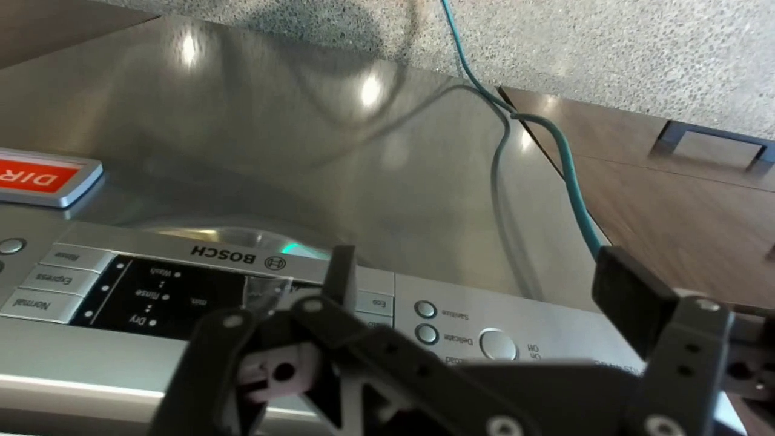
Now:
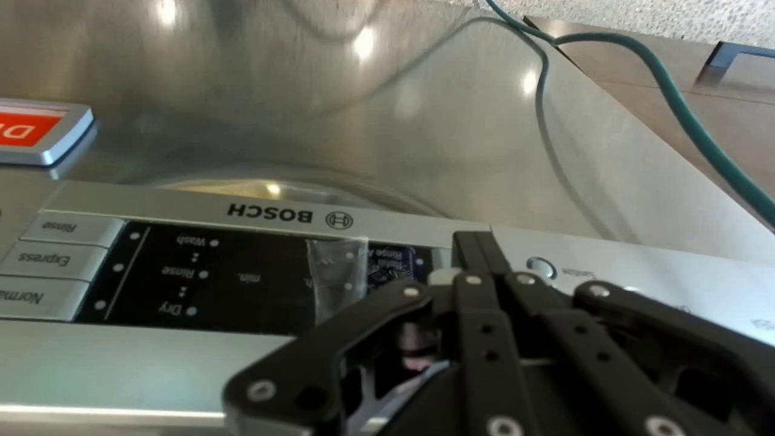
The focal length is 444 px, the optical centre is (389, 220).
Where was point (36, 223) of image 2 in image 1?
[51, 252]
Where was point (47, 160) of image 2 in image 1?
[63, 203]
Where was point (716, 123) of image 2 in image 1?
[644, 194]
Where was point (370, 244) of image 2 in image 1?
[294, 283]
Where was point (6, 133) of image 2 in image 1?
[35, 181]
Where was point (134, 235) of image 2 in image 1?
[120, 265]
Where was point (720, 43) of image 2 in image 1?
[669, 121]
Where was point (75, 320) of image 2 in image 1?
[70, 323]
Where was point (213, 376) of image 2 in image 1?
[159, 368]
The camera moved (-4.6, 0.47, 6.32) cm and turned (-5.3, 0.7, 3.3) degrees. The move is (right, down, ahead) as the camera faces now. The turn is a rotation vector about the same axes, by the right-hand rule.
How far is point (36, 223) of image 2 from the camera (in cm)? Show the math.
Match in image 1: (51, 252)
Lens distortion: small
Corrected for the turn = (51, 252) rotated by (5.3, -0.7, -3.3) degrees = (45, 231)
Parallax in x = 45 − 36 = 9 px, too small to triangulate
Depth by eye ≈ 16.3 cm
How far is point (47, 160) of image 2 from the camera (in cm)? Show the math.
Match in image 1: (63, 203)
Lens distortion: small
Corrected for the turn = (63, 203) rotated by (5.3, -0.7, -3.3) degrees = (51, 181)
Parallax in y = 181 − 160 = 21 px
Pixels from centre = 181 − 220 = -39 px
Depth = (focal length × move down − pixels from centre × move ahead) ÷ parallax = (444 × 0.47 − (-39) × 6.32) ÷ 21 = (208.68 − (-246.48)) ÷ 21 = 455.16 ÷ 21 = 21.7 cm
